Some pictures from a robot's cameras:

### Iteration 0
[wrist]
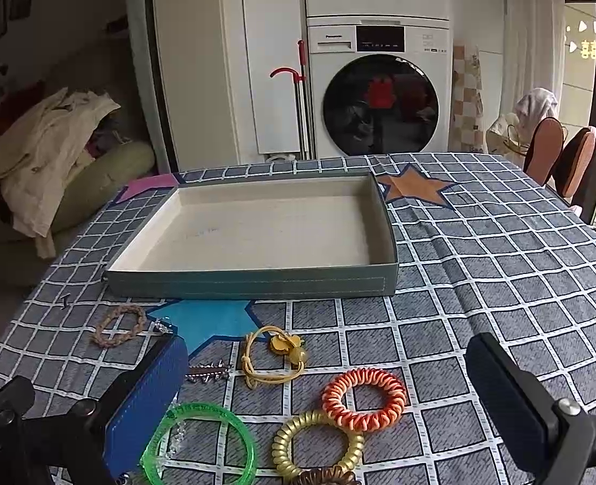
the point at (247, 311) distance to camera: 0.290 meters
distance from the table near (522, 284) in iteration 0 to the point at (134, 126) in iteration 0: 1.452 meters

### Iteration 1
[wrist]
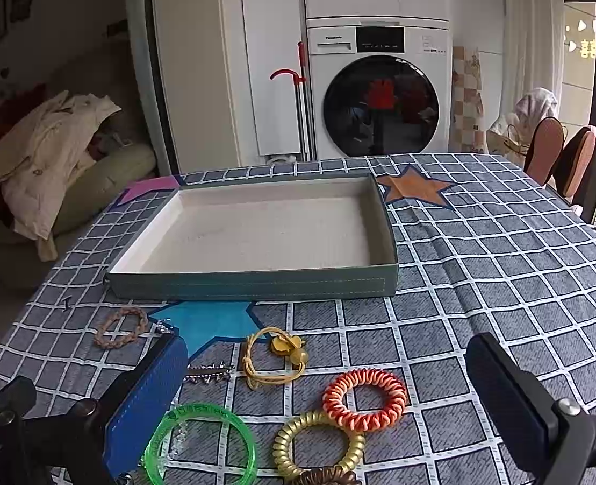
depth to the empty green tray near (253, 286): 0.289 meters
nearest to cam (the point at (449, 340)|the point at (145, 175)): the point at (449, 340)
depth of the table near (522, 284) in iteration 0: 0.270 meters

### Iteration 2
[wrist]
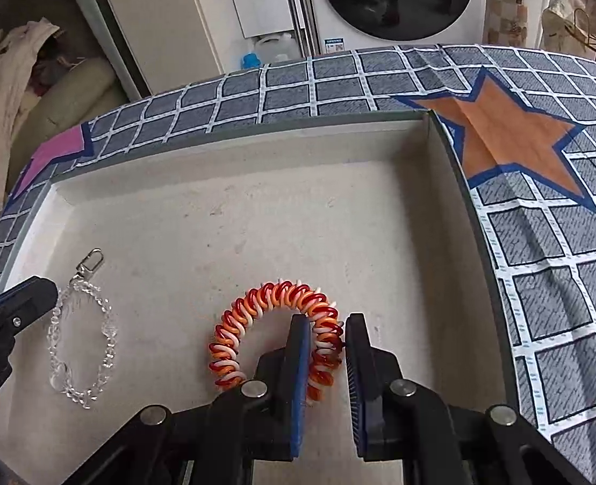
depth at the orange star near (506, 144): 0.180 meters
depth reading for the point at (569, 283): 0.122 meters
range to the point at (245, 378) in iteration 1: 0.231 meters

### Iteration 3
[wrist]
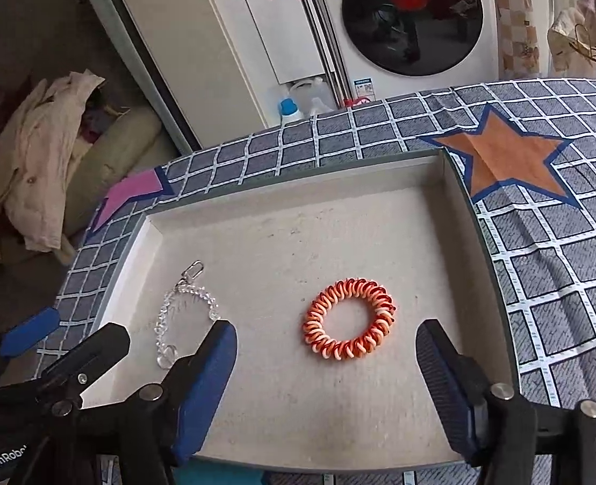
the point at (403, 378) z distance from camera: 0.167 meters
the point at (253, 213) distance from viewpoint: 0.296 meters
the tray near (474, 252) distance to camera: 0.179 meters
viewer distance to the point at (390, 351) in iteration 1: 0.238 meters
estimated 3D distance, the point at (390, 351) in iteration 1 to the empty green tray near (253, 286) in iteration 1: 0.129 meters
